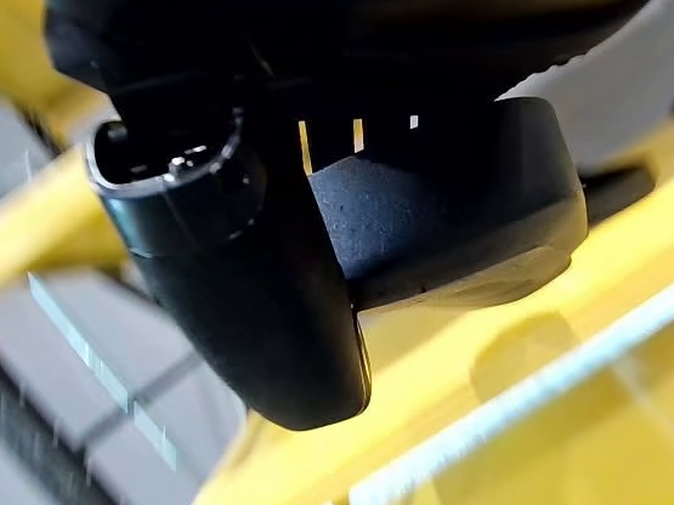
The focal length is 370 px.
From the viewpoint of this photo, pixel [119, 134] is 5.8 cm away.
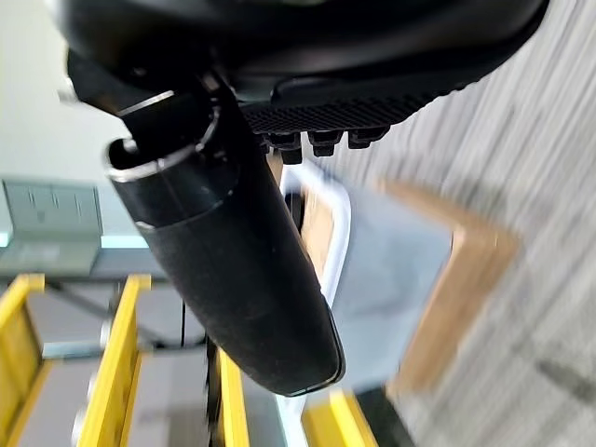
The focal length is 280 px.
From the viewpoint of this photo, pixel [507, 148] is 67.3 cm away.
